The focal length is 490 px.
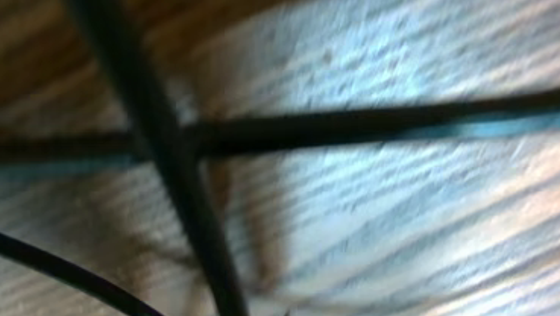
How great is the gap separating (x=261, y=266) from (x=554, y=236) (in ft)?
0.194

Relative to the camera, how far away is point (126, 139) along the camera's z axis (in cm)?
7.4

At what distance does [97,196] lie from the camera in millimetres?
81

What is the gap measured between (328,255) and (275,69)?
1.71 inches

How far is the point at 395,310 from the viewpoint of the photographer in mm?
114

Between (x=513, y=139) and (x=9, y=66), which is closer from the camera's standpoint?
(x=9, y=66)

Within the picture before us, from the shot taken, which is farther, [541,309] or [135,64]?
[541,309]

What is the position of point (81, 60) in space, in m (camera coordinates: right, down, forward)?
(-0.027, -0.013, 0.065)

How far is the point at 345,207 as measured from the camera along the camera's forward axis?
0.298 ft

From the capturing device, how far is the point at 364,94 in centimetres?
7.7

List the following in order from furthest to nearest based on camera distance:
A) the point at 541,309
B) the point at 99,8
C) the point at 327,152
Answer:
1. the point at 541,309
2. the point at 327,152
3. the point at 99,8

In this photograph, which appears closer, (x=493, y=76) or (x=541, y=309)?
(x=493, y=76)

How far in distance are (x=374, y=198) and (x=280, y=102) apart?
0.090 feet

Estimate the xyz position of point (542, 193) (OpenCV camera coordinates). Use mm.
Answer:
(48, 7, 96)

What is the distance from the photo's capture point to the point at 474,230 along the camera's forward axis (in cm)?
10.0

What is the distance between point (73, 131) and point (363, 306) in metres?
0.073

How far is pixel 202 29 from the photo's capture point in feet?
0.216

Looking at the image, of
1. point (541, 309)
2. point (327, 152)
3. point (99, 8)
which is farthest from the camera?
point (541, 309)

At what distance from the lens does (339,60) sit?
7.2 cm

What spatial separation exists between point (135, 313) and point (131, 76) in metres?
0.054

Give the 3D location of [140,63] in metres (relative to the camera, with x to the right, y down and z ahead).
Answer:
(-0.019, -0.013, 0.067)

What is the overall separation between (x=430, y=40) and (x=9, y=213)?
0.239ft

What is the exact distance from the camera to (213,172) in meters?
0.081
